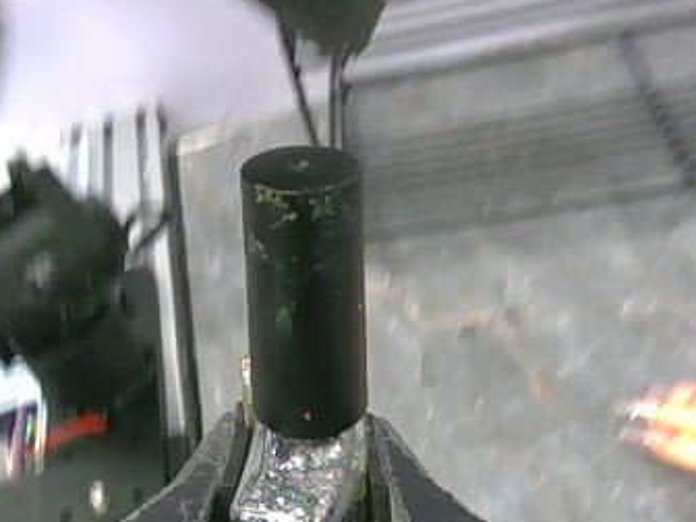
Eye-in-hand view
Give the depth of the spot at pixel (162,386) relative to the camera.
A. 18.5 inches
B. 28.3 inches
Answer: A.
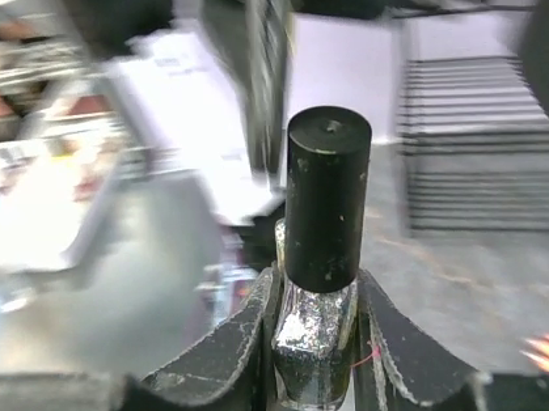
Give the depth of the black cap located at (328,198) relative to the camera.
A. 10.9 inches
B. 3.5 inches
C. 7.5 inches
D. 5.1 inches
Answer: B.
